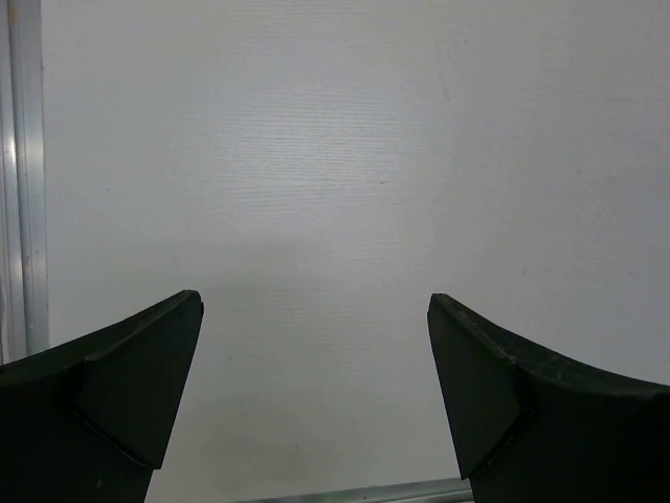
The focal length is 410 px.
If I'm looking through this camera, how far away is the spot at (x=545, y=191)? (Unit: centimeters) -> 41.9 cm
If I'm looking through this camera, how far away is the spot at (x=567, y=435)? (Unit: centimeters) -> 6.3 cm
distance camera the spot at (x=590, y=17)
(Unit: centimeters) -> 42.8 cm
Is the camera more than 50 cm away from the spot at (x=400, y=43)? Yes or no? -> no
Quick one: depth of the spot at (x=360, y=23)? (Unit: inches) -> 15.5 in
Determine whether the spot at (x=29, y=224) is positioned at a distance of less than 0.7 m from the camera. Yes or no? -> yes
